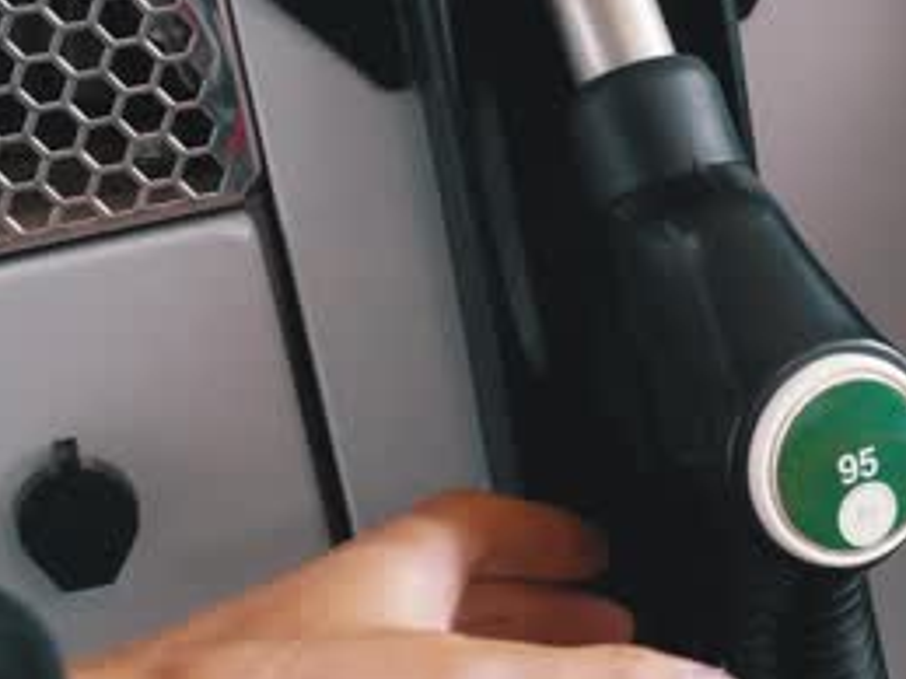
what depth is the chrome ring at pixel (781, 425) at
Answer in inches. about 35.6 inches
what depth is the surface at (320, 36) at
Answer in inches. about 38.8 inches
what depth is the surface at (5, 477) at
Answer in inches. about 38.7 inches
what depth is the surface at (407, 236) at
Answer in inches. about 40.0 inches
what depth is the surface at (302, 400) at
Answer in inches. about 40.2 inches
